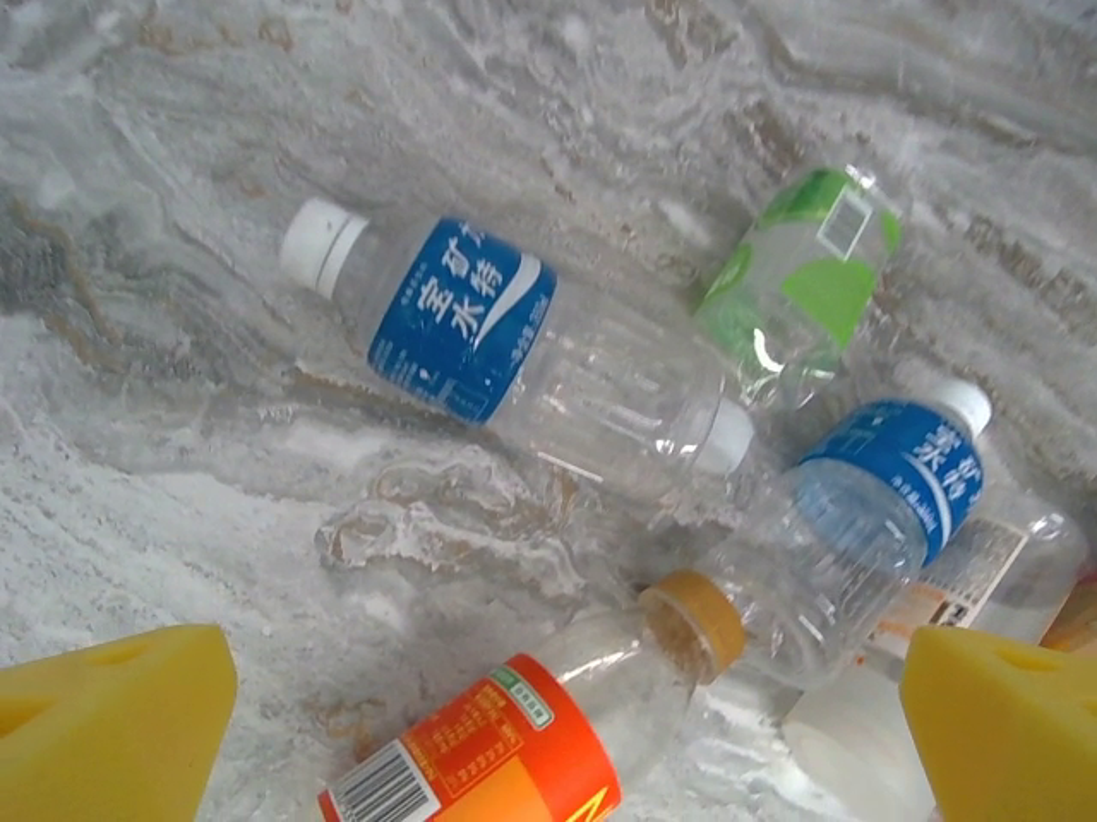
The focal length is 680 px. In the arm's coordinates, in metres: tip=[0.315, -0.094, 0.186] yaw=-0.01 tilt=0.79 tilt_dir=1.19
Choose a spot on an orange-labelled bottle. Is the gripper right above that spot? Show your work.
Orange-labelled bottle: pixel (497, 754)
Where the gripper would land: (413, 626)
Error right in the image ≈ 0.020 m
Error up in the image ≈ -0.035 m
Image right, in the arm's axes = (cos(yaw), sin(yaw)) = (cos(-0.01), sin(-0.01)) = (1.000, -0.010)
Image up, in the arm's axes = (-sin(yaw), cos(yaw)) = (0.010, 1.000)
Move = error right × image right + error up × image up = 0.020 × (1.000, -0.010) + (-0.035) × (0.010, 1.000) = (0.020, -0.035) m
New position = tip + move = (0.315, -0.094) + (0.020, -0.035) = (0.335, -0.129) m
Length of the move = √(0.020² + (-0.035)²) = 0.040 m
Lined up (within 0.02 m)? 0.040 ≥ 0.02, so no
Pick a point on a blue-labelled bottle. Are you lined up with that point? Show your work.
Blue-labelled bottle: pixel (463, 317)
Where the gripper would land: (413, 626)
Error right in the image ≈ 0.003 m
Error up in the image ≈ 0.096 m
Image right, in the arm's axes = (cos(yaw), sin(yaw)) = (cos(-0.01), sin(-0.01)) = (1.000, -0.010)
Image up, in the arm's axes = (-sin(yaw), cos(yaw)) = (0.010, 1.000)
Move = error right × image right + error up × image up = 0.003 × (1.000, -0.010) + 0.096 × (0.010, 1.000) = (0.004, 0.096) m
New position = tip + move = (0.315, -0.094) + (0.004, 0.096) = (0.319, 0.002) m
Length of the move = √(0.004² + 0.096²) = 0.096 m
Lined up (within 0.02 m)? 0.096 ≥ 0.02, so no
